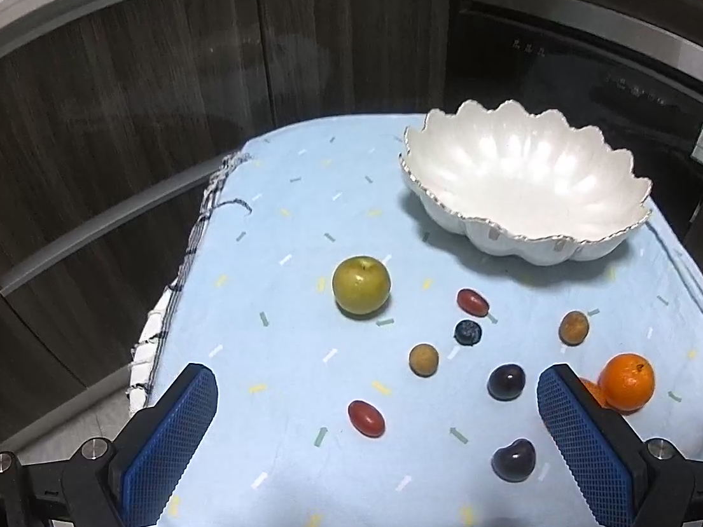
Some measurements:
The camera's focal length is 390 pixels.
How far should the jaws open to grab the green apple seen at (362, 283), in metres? Somewhere near 0.046 m.
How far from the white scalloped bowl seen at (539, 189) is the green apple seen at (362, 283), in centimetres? Around 27.7 cm.
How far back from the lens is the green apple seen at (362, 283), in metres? About 0.303 m from the camera.
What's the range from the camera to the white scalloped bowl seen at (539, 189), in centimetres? 44.7 cm, roughly.
